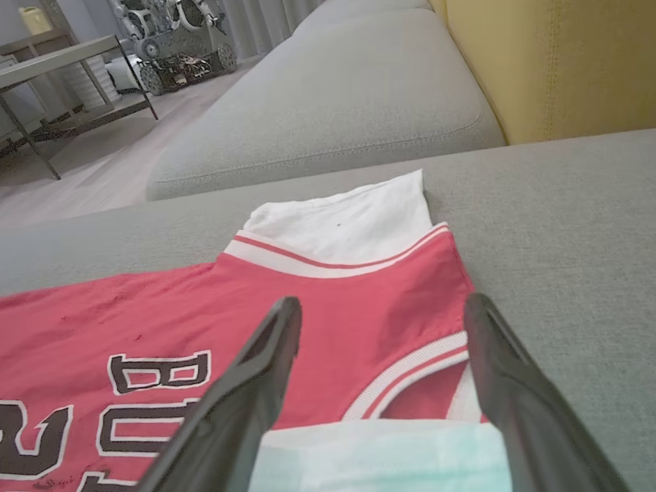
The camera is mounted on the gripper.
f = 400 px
Point <378, 158> — depth? 56 cm or so.
Point <19, 206> — depth? 184 cm or so.
Point <192, 309> — depth? 26 cm or so.
Point <634, 226> — depth? 23 cm or so.
